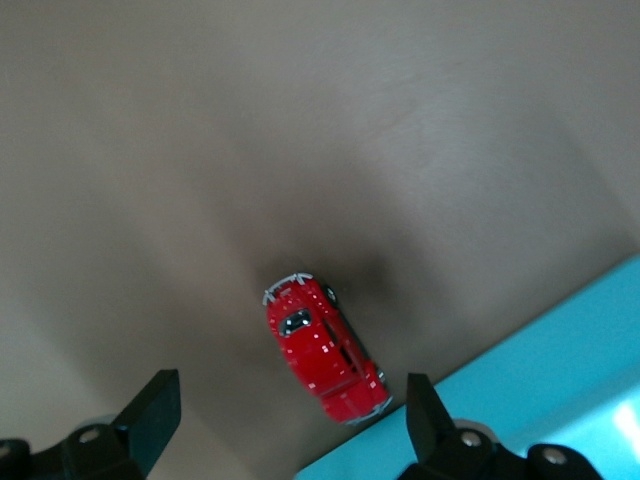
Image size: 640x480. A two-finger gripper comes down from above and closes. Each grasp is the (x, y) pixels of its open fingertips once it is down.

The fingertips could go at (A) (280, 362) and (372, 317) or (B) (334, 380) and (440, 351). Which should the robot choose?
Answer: A

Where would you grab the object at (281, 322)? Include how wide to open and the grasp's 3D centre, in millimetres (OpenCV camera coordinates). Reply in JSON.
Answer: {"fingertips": [[279, 361], [383, 335]], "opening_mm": 74, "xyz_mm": [5, 73, 262]}

